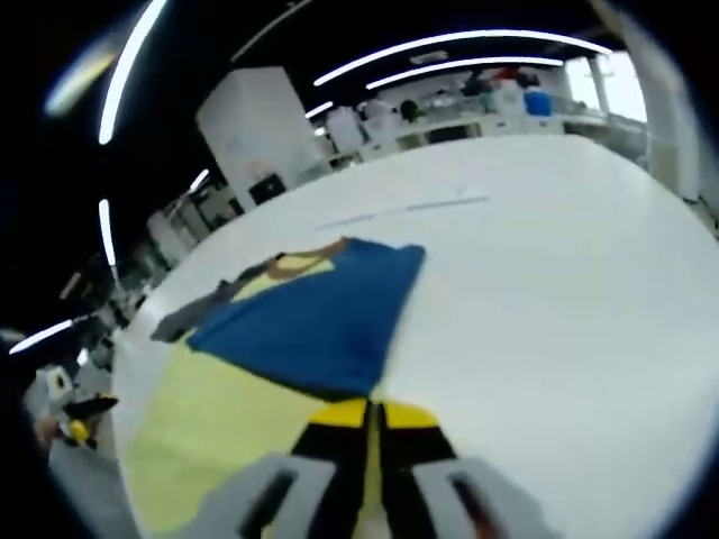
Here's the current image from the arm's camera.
1. The blue sleeve at <315, 320> — depth? Answer in inches.
7.8 inches
2. Find the real distance, not the image one, between the spot at <518, 219> and the spot at <345, 314>. Answer in inches.
8.1 inches
3. Between the blue sleeve at <315, 320> and the spot at <510, 403>, how far is it? Answer in inches.
6.3 inches
4. Not the pixel distance, the real one: how far is the spot at <512, 284> from the thin strip at <416, 208>? Answer in inches.
8.0 inches
5. Could you check if the thin strip at <416, 208> is closer to the camera than 20 inches?
Yes
